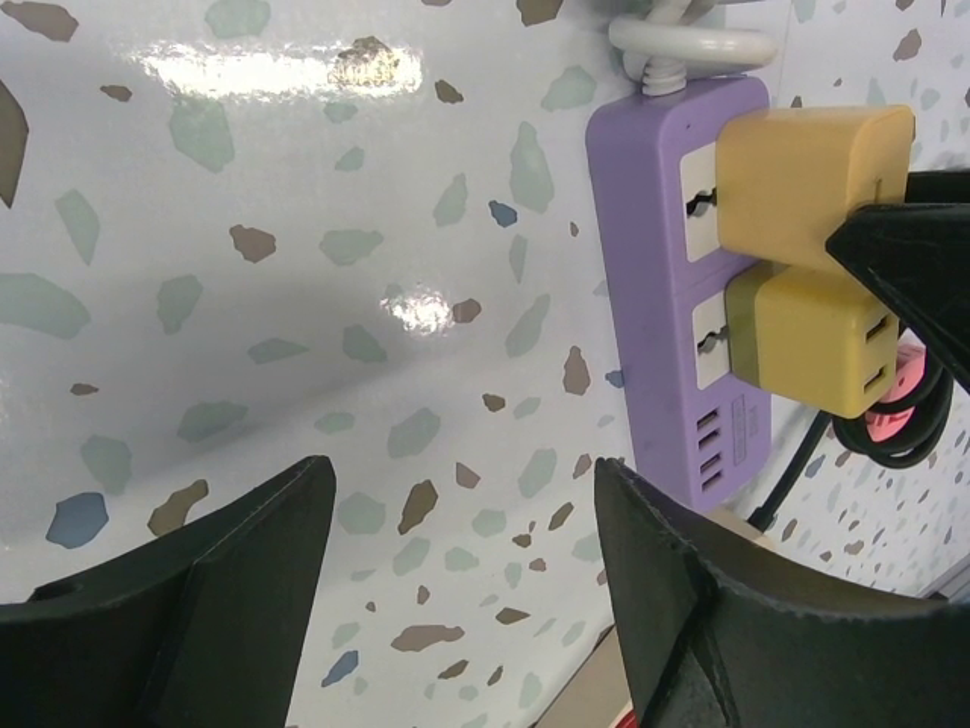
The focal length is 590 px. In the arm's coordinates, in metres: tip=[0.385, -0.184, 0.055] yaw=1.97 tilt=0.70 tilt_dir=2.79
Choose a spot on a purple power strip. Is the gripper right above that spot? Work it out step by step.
Purple power strip: pixel (702, 440)
Going straight down, the gripper lands at: (396, 404)
Error right in the image ≈ 0.115 m
Error up in the image ≈ -0.031 m
Image right, in the arm's axes = (cos(yaw), sin(yaw)) = (cos(1.97), sin(1.97)) = (-0.389, 0.921)
Image up, in the arm's axes = (-sin(yaw), cos(yaw)) = (-0.921, -0.389)
Move = error right × image right + error up × image up = 0.115 × (-0.389, 0.921) + (-0.031) × (-0.921, -0.389) = (-0.016, 0.118) m
New position = tip + move = (0.385, -0.184) + (-0.016, 0.118) = (0.369, -0.066) m
Length of the move = √((-0.016)² + 0.118²) = 0.119 m
Lined up (within 0.02 m)? 0.119 ≥ 0.02, so no
